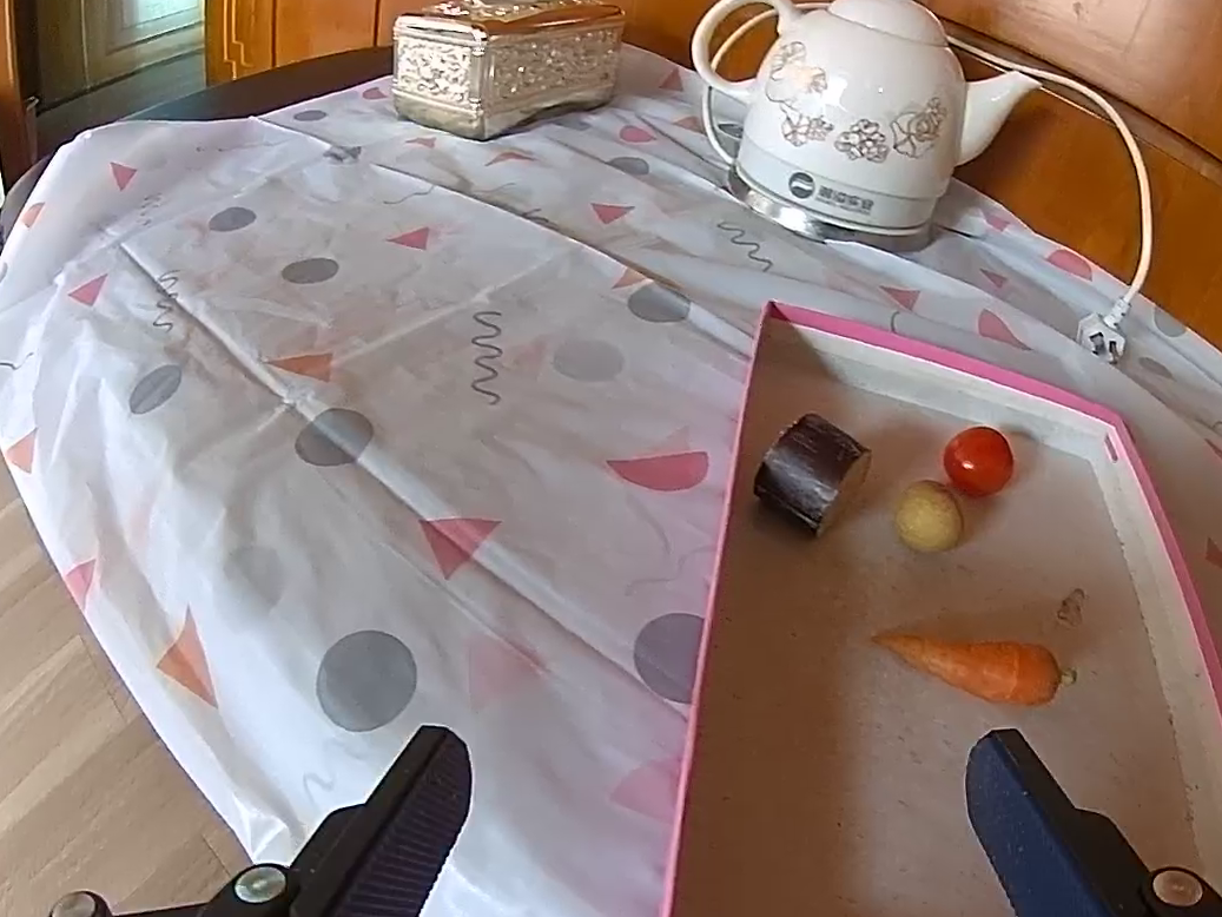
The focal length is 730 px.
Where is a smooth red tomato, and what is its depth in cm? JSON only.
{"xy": [979, 460], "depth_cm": 27.2}
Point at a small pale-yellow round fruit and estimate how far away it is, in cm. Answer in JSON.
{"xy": [930, 516], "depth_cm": 24.0}
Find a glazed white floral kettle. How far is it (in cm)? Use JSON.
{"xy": [847, 121], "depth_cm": 38.1}
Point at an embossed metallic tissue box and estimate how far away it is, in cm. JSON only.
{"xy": [508, 57], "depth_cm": 42.8}
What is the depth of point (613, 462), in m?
0.257
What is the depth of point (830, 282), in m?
0.385
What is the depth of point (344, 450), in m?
0.231
